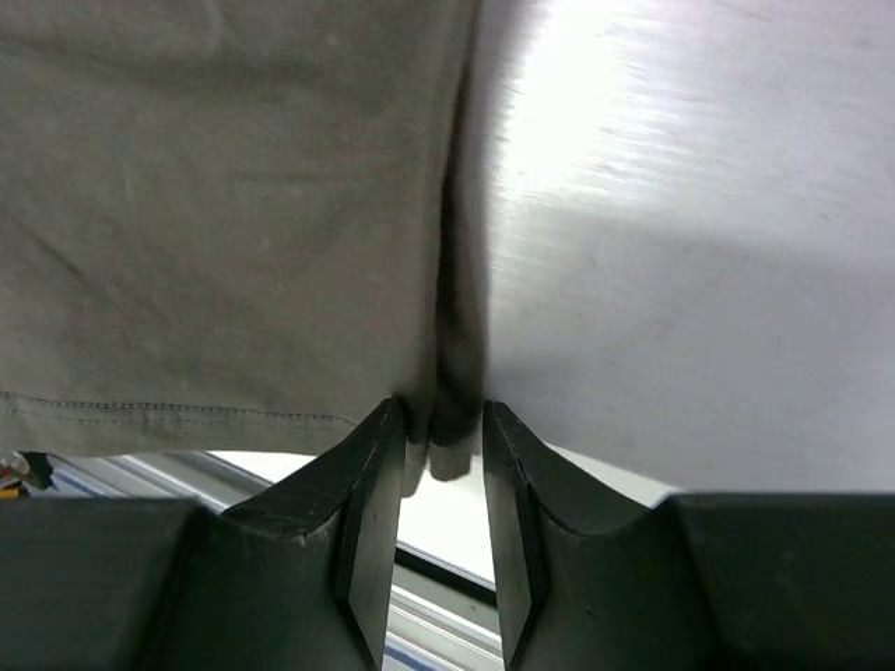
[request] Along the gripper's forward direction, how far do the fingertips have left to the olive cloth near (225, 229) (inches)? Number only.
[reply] 1.1
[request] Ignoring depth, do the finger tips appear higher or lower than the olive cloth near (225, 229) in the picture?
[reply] lower
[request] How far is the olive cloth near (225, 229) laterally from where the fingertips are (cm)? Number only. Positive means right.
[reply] -5.3
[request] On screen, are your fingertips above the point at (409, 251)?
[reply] no
